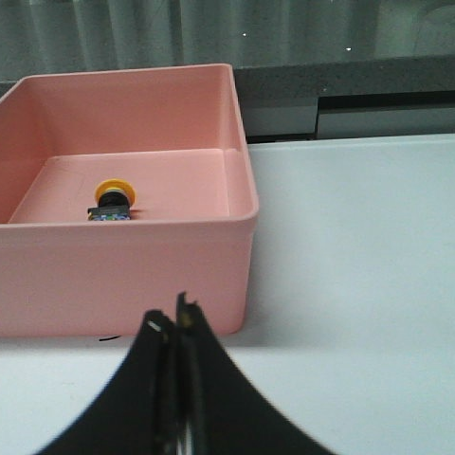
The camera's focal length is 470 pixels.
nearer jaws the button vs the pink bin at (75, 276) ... pink bin
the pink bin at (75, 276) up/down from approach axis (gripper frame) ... 67 mm down
